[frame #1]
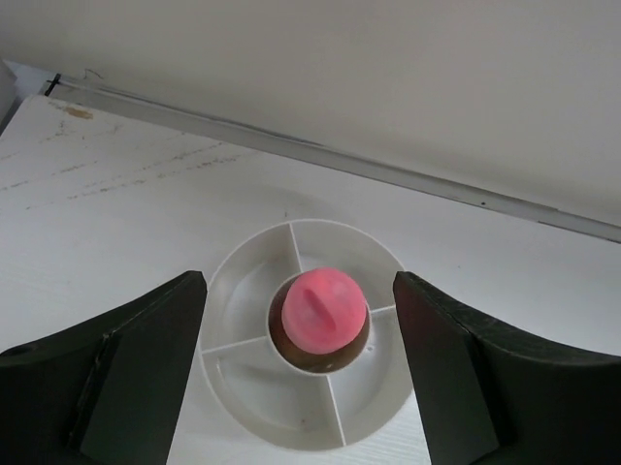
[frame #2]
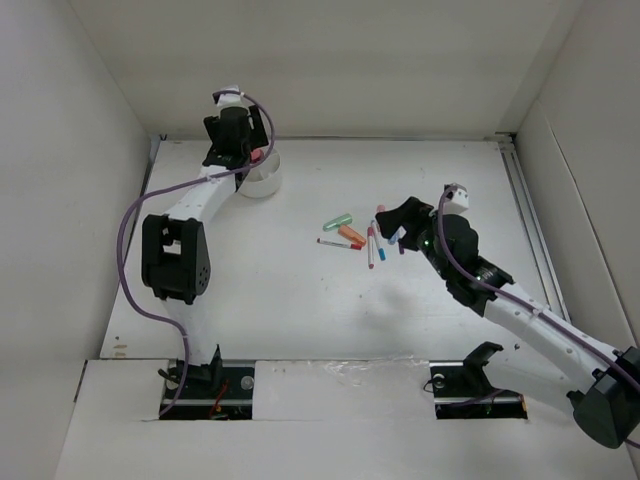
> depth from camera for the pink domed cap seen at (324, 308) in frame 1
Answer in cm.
19.3
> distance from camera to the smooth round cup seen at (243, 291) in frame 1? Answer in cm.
34.1
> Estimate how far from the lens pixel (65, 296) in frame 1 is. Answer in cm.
32.7
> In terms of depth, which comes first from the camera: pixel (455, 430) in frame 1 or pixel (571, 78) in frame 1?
pixel (455, 430) in frame 1
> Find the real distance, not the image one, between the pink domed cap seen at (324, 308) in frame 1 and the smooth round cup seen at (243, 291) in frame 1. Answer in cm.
16.4
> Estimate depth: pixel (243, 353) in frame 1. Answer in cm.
32.2
